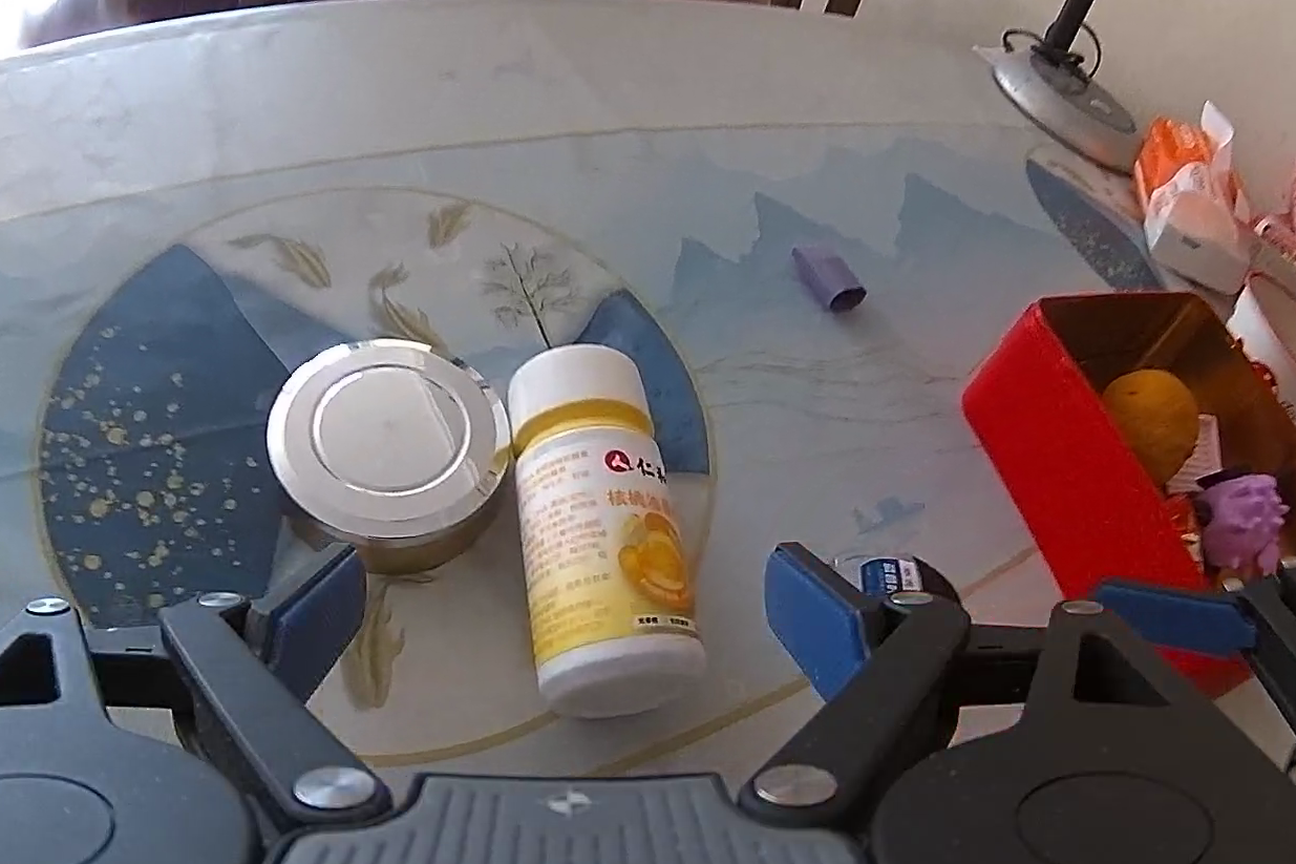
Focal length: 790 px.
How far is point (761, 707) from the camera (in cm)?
21.9
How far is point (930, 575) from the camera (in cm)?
24.5
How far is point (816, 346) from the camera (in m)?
0.329
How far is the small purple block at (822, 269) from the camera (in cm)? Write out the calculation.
Real span ≈ 3.7 cm
Endpoints: (803, 245), (852, 308)
Span in pixels = √((852 − 803)² + (308 − 245)²) = 80 px
Depth = focal length × real span ÷ span in pixels = 790 × 3.7 ÷ 80 = 36.5 cm
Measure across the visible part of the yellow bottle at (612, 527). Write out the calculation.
Real span ≈ 4.1 cm
Endpoints: (523, 541), (673, 518)
Span in pixels = √((673 − 523)² + (541 − 518)²) = 152 px
